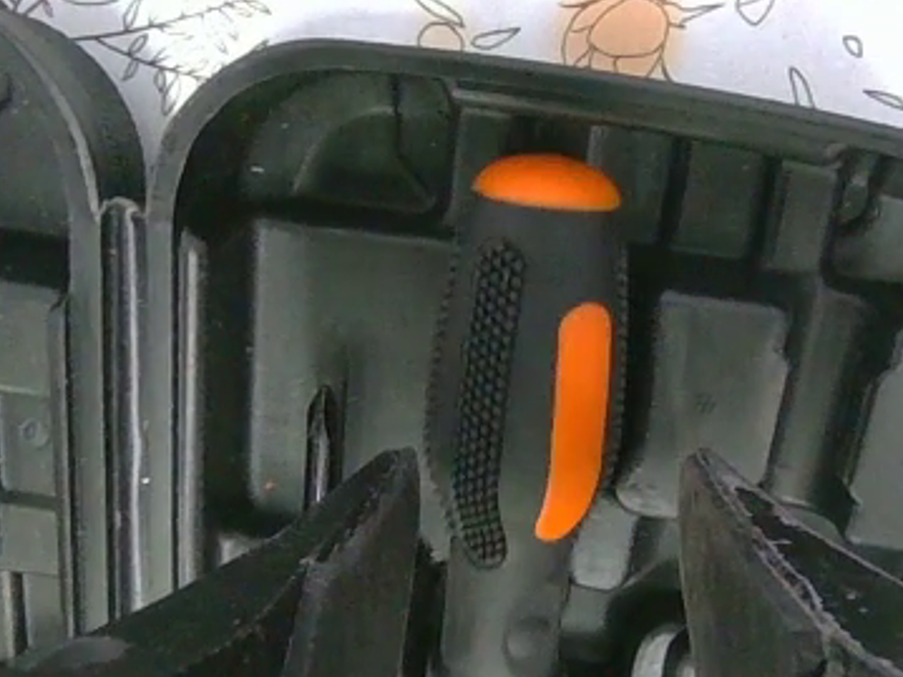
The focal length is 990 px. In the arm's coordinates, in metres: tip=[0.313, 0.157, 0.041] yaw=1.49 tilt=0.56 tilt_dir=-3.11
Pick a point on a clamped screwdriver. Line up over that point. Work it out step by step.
Clamped screwdriver: at (526, 373)
Spot straight below the gripper: (545, 471)
Error right in the picture ~ -0.001 m
Error up in the picture ~ 0.018 m
Picture right, in the arm's axes = (cos(yaw), sin(yaw)) = (cos(1.49), sin(1.49)) = (0.081, 0.997)
Picture up, in the arm's axes = (-sin(yaw), cos(yaw)) = (-0.997, 0.081)
Move = error right * picture right + error up * picture up = -0.001 * (0.081, 0.997) + 0.018 * (-0.997, 0.081) = (-0.018, 0.000) m
Target = tip + move = (0.313, 0.157) + (-0.018, 0.000) = (0.295, 0.157) m
Distance to move = sqrt((-0.018)**2 + 0.000**2) = 0.018 m
Already lined up (within 0.02 m)? 0.018 < 0.02, so yes
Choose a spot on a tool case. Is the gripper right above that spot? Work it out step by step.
Tool case: at (51, 373)
Spot straight below the gripper: (545, 471)
Error right in the picture ~ -0.082 m
Error up in the picture ~ 0.011 m
Picture right, in the arm's axes = (cos(yaw), sin(yaw)) = (cos(1.49), sin(1.49)) = (0.081, 0.997)
Picture up, in the arm's axes = (-sin(yaw), cos(yaw)) = (-0.997, 0.081)
Move = error right * picture right + error up * picture up = -0.082 * (0.081, 0.997) + 0.011 * (-0.997, 0.081) = (-0.018, -0.081) m
Target = tip + move = (0.313, 0.157) + (-0.018, -0.081) = (0.295, 0.076) m
Distance to move = sqrt((-0.018)**2 + (-0.081)**2) = 0.083 m
Lined up (within 0.02 m)? 0.083 >= 0.02, so no
